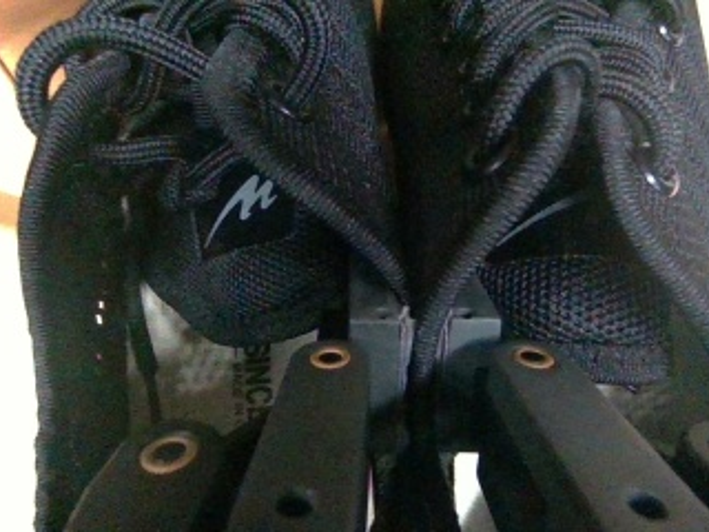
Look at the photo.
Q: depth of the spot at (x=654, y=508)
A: Its depth is about 5.0 centimetres.
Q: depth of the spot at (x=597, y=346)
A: Its depth is about 8.5 centimetres.
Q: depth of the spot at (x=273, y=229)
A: Its depth is about 9.6 centimetres.
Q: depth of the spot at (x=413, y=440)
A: Its depth is about 8.3 centimetres.
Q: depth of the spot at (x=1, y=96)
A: Its depth is about 22.1 centimetres.
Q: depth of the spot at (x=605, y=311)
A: Its depth is about 8.5 centimetres.
